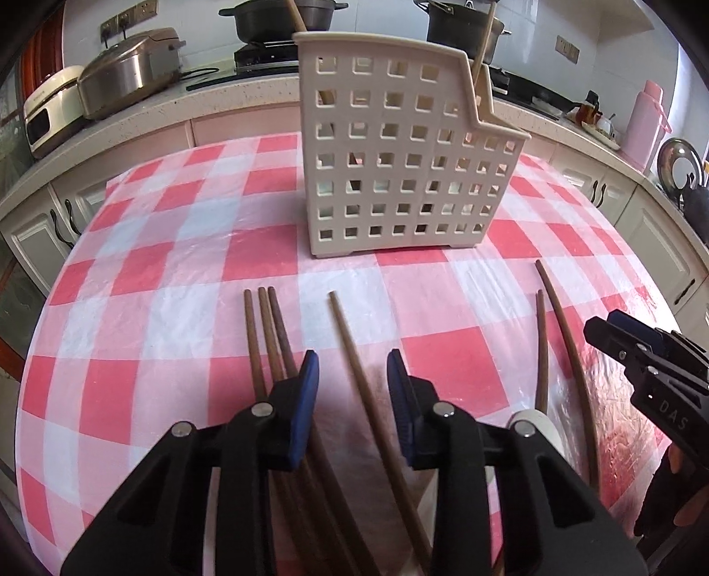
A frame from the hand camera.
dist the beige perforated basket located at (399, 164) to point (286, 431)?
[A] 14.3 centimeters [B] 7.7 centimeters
[A]
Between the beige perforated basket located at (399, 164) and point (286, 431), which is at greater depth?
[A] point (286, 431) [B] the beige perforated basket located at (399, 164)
[B]
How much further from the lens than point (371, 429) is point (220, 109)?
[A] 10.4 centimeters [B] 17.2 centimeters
[B]
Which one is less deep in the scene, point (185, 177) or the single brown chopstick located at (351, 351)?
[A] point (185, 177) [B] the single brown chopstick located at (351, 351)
[B]
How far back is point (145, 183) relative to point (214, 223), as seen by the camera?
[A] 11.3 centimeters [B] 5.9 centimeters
[B]
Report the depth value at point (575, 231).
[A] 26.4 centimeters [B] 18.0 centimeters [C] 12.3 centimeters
[A]
